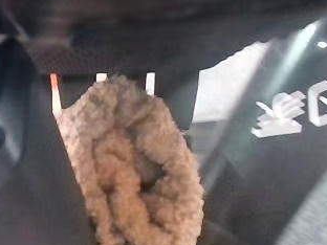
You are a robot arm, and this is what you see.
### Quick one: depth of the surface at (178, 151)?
Around 0.078 m.

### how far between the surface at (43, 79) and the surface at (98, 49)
Around 0.013 m.

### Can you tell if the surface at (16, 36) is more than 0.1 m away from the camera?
Nope.

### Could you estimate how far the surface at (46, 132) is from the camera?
Around 0.058 m.

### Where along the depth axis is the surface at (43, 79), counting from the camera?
Around 0.063 m.

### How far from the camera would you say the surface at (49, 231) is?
Around 0.061 m.

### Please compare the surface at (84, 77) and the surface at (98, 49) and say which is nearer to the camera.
The surface at (98, 49).

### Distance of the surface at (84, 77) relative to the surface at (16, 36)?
Around 0.045 m.

